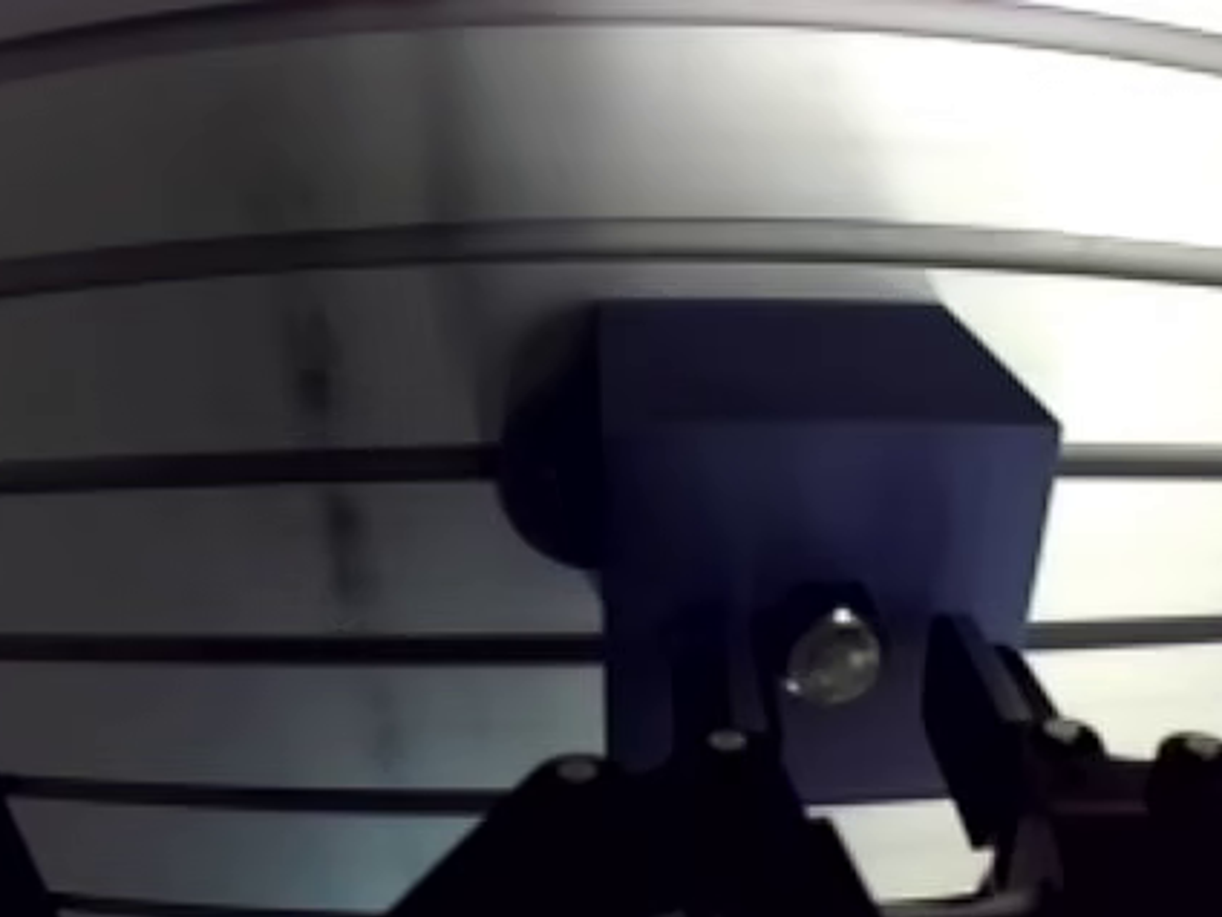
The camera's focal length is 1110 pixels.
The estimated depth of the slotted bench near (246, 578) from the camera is 25.6 centimetres.
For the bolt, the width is 1.7 centimetres.
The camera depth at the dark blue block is 17.0 centimetres.
